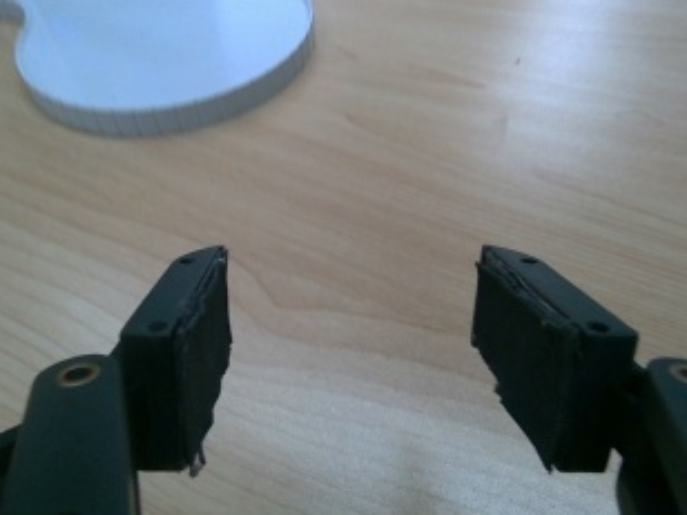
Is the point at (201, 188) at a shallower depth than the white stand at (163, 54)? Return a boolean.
true
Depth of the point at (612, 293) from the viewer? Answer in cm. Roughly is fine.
18 cm
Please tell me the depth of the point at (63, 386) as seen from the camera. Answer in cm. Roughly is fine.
6 cm
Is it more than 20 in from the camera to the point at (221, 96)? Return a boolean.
false
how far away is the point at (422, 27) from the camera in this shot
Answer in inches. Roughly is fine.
11 in
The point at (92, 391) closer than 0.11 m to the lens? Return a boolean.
true
